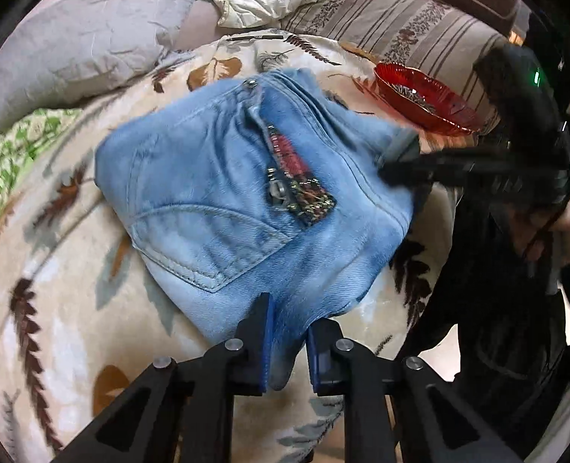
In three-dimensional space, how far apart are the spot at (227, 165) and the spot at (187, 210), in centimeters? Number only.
3.4

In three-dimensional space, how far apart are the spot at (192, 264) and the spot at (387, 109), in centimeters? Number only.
32.9

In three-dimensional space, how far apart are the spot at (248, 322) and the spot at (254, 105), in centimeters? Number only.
13.6

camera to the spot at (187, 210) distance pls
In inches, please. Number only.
4.7

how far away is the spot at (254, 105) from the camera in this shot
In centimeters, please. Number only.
14.3

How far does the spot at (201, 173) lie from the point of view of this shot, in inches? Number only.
4.9

